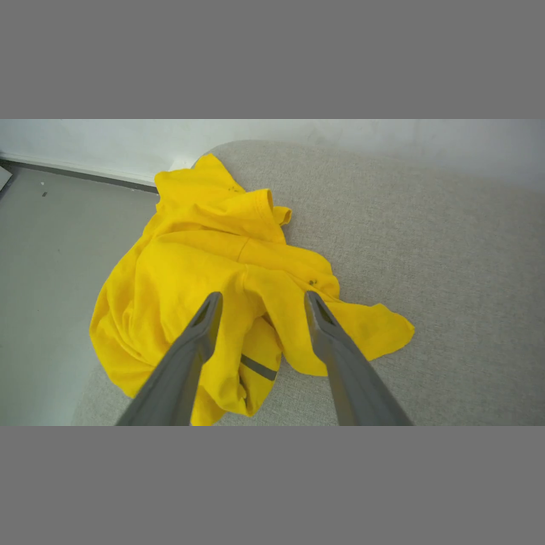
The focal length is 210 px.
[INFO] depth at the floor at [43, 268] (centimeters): 74.7
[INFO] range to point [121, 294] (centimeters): 18.5
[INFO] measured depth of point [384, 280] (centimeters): 21.0
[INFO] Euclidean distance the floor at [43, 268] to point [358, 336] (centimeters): 108.9
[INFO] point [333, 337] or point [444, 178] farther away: point [444, 178]
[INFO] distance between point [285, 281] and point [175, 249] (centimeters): 9.7
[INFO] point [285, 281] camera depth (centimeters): 16.7
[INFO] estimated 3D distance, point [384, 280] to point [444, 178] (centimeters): 18.7
